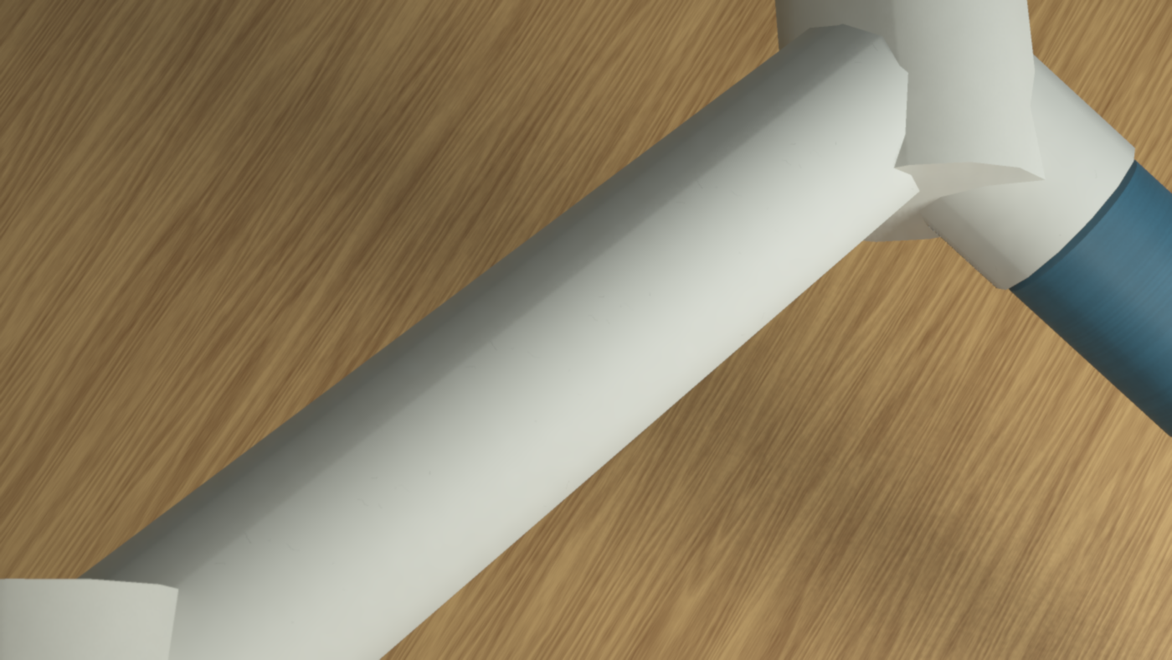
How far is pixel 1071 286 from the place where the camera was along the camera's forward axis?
0.625 meters

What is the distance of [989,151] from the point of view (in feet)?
1.960

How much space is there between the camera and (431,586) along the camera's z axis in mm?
493

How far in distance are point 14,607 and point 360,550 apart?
86mm

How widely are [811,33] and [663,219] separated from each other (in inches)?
4.14

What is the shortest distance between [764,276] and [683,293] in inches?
1.26

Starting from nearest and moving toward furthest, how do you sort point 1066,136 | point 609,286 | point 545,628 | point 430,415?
point 430,415, point 609,286, point 1066,136, point 545,628

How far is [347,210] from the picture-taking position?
929 millimetres

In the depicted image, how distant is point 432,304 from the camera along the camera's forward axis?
91.7 cm

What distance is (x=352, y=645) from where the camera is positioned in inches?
18.80

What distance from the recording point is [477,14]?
95.3cm

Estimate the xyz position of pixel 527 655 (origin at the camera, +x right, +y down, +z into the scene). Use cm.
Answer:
(-2.6, 14.4, 87.8)

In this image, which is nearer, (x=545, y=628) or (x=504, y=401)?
(x=504, y=401)

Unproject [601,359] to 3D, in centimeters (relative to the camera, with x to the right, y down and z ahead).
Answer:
(0.4, 0.8, 52.3)

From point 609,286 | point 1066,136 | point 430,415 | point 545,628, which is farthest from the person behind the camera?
point 545,628

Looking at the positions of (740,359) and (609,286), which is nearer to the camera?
(609,286)

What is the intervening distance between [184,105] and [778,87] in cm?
43.3

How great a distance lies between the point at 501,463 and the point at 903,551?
1.392 feet

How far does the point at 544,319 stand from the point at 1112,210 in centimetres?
20.4

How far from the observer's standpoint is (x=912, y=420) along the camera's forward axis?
2.960 feet

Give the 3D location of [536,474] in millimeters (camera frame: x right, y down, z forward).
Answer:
(-13, 37, 511)

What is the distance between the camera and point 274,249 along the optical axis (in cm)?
92.4
